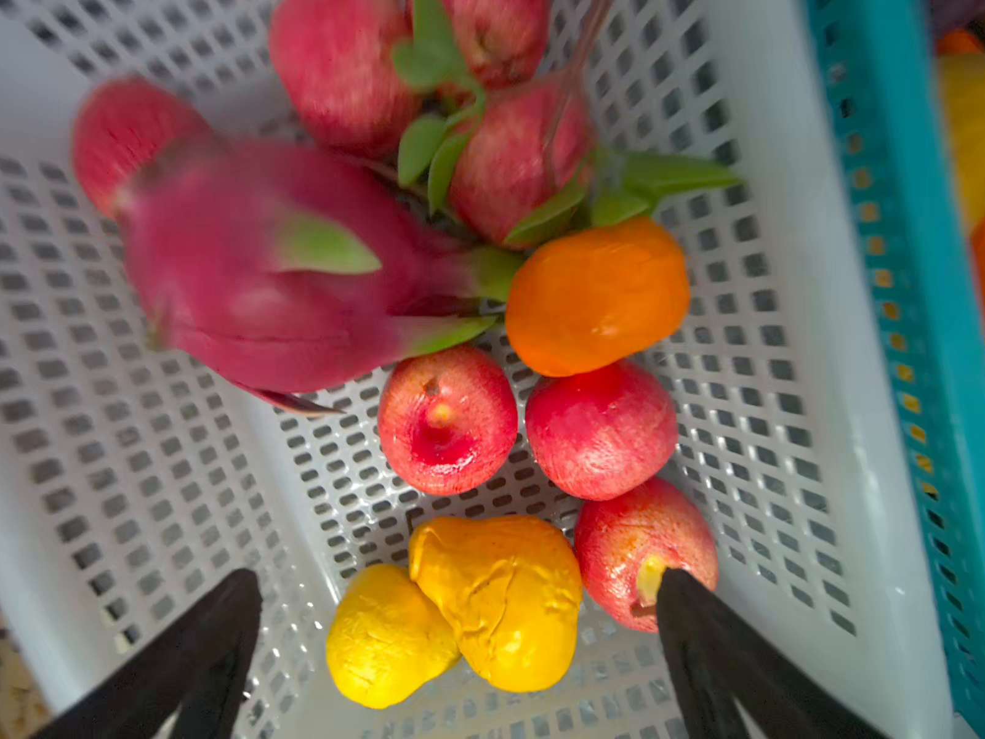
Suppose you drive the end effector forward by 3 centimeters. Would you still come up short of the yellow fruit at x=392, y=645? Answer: yep
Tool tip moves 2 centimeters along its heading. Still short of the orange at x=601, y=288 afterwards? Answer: yep
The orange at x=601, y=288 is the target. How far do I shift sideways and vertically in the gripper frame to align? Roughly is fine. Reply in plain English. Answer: Aligning the claw with the orange at x=601, y=288 in the gripper's frame takes 4 centimeters to the right and 5 centimeters up.
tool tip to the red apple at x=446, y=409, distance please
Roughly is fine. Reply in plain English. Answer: From the end effector fingertips to the red apple at x=446, y=409 it is 8 centimeters.
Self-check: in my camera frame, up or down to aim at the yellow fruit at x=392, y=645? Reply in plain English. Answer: For pointing at the yellow fruit at x=392, y=645, the required shift in the wrist image is down.
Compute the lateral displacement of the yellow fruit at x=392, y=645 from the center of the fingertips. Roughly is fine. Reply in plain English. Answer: Measured sideways from the fingers, the position of the yellow fruit at x=392, y=645 is 3 centimeters to the left.
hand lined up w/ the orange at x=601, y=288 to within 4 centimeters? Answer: nope
